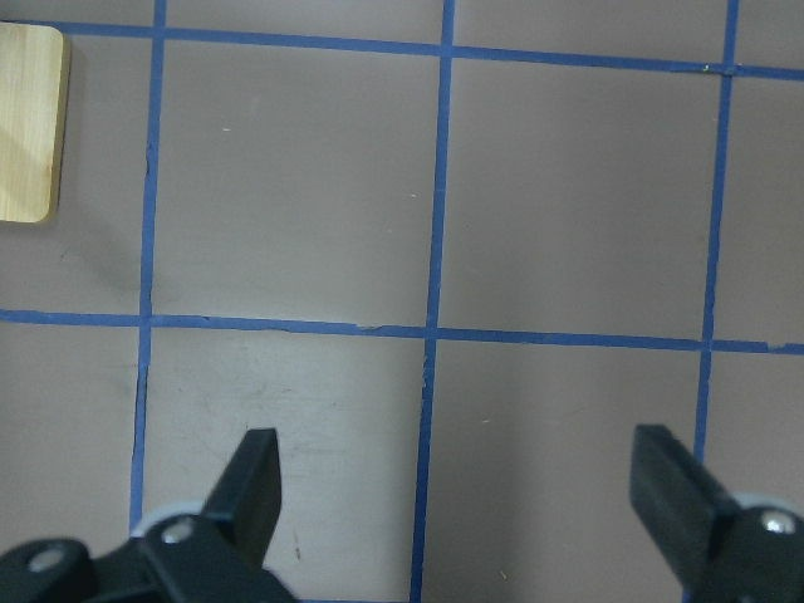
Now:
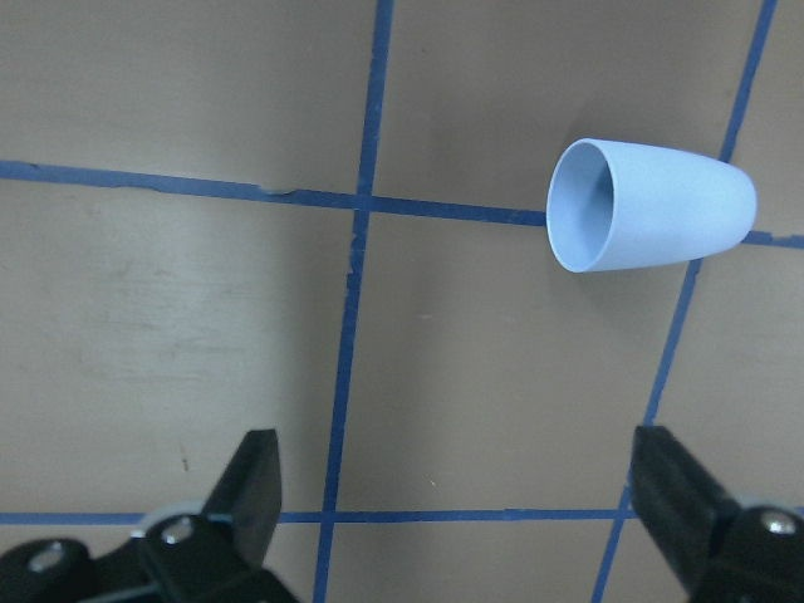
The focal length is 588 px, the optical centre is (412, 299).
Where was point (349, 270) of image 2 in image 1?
[424, 385]
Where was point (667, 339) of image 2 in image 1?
[694, 437]
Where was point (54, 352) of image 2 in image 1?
[206, 455]
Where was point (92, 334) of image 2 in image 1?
[234, 440]
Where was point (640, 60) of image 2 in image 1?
[627, 220]
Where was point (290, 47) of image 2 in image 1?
[378, 231]
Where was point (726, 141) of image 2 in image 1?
[709, 273]
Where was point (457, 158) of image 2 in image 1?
[499, 297]
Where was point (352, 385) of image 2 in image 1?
[429, 481]
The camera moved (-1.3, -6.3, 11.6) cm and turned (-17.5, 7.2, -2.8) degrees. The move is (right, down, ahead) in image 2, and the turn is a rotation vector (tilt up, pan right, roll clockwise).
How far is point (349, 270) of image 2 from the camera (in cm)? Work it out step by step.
In image 1: (424, 385)
Lens distortion: small
With the camera's turn undone = (424, 385) rotated by (17.5, -7.2, 2.8) degrees = (349, 202)
Shift in y = 202 − 270 = -68 px
Pixels from centre = 202 − 299 = -97 px
Depth = (focal length × move down − pixels from centre × move ahead) ÷ shift = (588 × (-6.3) − (-97) × 11.6) ÷ (-68) = (-3704.4 − (-1125.2)) ÷ (-68) = -2579.2 ÷ (-68) = 37.9 cm
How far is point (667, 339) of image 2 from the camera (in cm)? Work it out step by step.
In image 1: (694, 437)
Lens distortion: small
With the camera's turn undone = (694, 437) rotated by (17.5, -7.2, 2.8) degrees = (599, 263)
Shift in y = 263 − 339 = -76 px
Pixels from centre = 263 − 299 = -36 px
Depth = (focal length × move down − pixels from centre × move ahead) ÷ shift = (588 × (-6.3) − (-36) × 11.6) ÷ (-76) = (-3704.4 − (-417.6)) ÷ (-76) = -3286.8 ÷ (-76) = 43.2 cm
